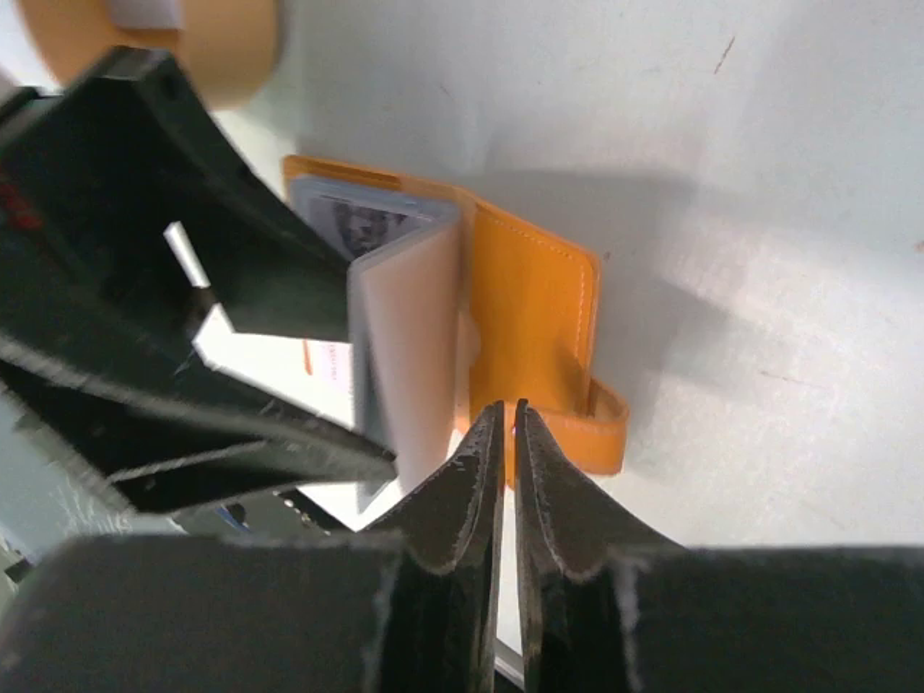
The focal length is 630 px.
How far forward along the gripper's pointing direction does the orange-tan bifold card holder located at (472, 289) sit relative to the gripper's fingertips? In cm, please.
Roughly 7 centimetres.
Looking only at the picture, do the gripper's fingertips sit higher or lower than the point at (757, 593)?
Higher.
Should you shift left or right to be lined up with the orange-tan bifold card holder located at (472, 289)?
left
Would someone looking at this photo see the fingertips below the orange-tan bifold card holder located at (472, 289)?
Yes.
